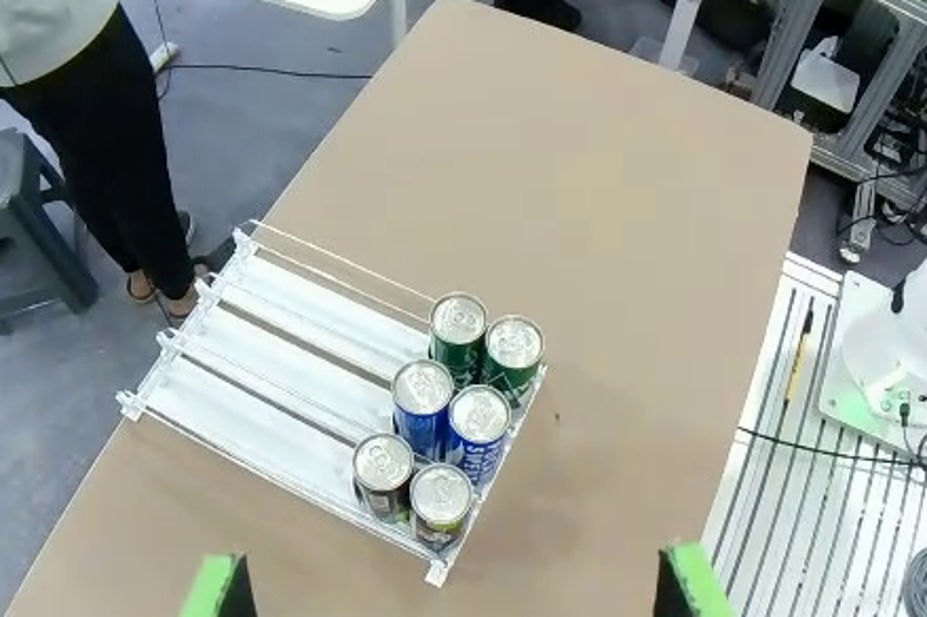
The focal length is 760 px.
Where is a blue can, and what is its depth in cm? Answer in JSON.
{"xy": [423, 385], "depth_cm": 63.7}
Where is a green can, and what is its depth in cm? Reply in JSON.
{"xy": [457, 315], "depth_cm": 67.2}
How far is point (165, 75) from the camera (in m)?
2.228
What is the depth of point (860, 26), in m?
1.873
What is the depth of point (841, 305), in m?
0.996
